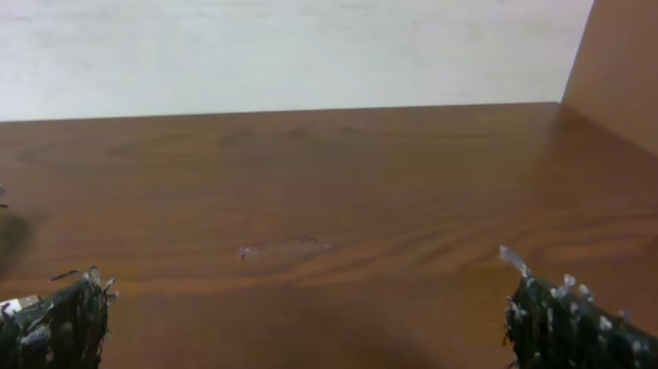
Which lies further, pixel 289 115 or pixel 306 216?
pixel 289 115

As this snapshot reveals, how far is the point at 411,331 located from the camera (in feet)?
0.997

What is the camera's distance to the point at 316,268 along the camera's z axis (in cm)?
34.8

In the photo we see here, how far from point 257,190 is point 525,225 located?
27.3cm

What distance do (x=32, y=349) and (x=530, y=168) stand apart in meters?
0.540

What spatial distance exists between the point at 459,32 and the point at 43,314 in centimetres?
64.3

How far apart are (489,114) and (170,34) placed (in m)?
0.491

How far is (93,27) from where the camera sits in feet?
1.641

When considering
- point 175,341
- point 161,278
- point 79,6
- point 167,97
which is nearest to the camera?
point 175,341

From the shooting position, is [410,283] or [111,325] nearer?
[111,325]

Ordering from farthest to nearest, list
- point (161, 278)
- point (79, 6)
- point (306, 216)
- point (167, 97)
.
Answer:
point (167, 97), point (79, 6), point (306, 216), point (161, 278)

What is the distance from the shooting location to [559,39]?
65.5 centimetres

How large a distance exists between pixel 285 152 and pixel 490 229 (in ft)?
0.818

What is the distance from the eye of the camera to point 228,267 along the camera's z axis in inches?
13.40

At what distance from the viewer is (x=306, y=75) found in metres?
0.599

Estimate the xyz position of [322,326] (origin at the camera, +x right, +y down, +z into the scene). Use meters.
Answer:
(-0.006, 0.102, 0.299)

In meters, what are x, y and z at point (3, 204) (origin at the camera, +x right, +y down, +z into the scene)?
(-0.325, 0.020, 0.383)

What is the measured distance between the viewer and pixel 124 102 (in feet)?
1.849

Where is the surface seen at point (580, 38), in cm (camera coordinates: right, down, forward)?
(39.2, -23.0, 66.1)

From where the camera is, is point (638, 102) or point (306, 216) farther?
point (638, 102)

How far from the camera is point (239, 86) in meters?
0.587

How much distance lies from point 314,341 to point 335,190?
0.192m

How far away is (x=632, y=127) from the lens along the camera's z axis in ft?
1.964
